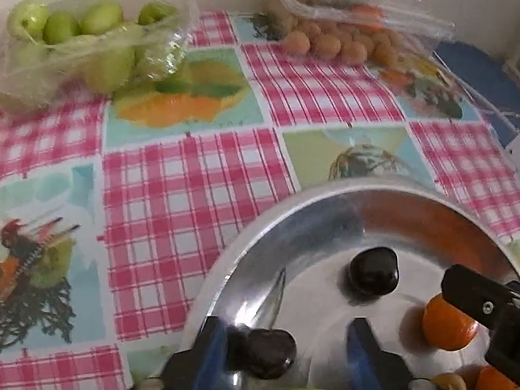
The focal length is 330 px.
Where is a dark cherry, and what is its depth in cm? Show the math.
Position in the image: (372, 271)
Endpoints: (347, 275), (398, 269)
Apparent size = √((398 − 347)² + (275 − 269)²) = 51 px
Physical size ≈ 2.9 cm
Depth = focal length × physical size / apparent size = 330 × 2.9 / 51 = 18.8 cm
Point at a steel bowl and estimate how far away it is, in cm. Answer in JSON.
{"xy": [281, 273], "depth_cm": 17.4}
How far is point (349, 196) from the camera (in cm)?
17.5
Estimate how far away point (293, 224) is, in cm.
16.6
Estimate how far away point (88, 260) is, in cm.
16.0
